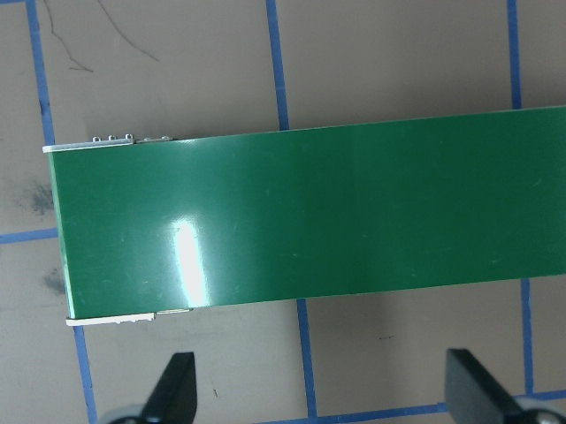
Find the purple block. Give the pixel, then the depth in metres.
I can't see the purple block here.
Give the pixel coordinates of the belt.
column 309, row 230
